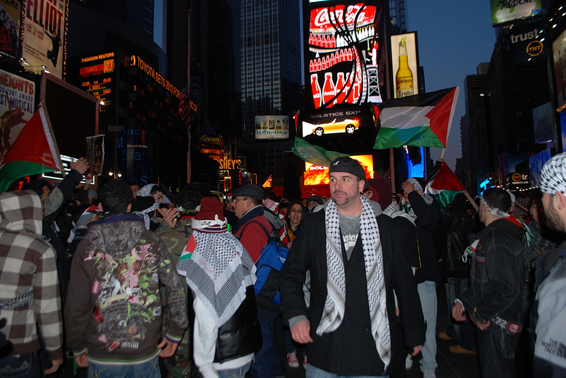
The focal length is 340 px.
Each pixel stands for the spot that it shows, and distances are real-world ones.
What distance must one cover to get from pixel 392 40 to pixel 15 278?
117ft

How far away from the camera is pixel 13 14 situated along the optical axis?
18.2m

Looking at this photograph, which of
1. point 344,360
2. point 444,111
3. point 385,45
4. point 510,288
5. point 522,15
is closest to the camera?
point 344,360

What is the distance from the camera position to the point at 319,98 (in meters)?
33.8

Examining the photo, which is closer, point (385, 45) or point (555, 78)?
point (555, 78)

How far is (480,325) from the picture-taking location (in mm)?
3445

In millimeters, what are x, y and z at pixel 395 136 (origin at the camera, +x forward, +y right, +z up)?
(7156, 2368, 1108)

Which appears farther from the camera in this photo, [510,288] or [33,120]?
[33,120]

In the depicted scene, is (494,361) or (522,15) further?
(522,15)

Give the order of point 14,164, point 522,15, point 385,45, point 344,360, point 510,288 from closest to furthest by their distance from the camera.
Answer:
point 344,360
point 510,288
point 14,164
point 385,45
point 522,15

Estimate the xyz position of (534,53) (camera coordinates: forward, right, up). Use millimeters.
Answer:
(49469, 36733, 19765)

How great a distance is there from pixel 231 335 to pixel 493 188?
3.40 m

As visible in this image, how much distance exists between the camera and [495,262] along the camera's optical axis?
3.32m

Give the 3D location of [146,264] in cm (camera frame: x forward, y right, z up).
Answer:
(289, -117, -65)

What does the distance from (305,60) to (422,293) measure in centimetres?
3350

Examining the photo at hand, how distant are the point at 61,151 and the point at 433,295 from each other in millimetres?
20325

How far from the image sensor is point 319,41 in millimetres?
34750

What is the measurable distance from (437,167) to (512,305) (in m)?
3.54

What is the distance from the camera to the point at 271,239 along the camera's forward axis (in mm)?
3912

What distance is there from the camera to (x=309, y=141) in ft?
104

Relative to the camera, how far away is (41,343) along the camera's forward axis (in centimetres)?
301

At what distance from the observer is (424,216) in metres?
4.73

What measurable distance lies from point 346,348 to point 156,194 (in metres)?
4.23
